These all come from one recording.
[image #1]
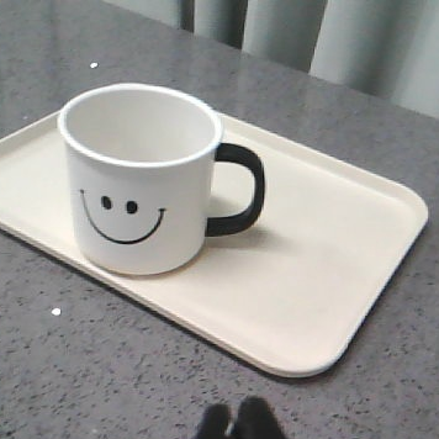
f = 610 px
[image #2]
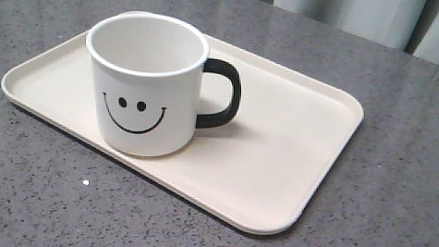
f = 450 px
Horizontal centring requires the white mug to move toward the right.
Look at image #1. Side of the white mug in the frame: left.
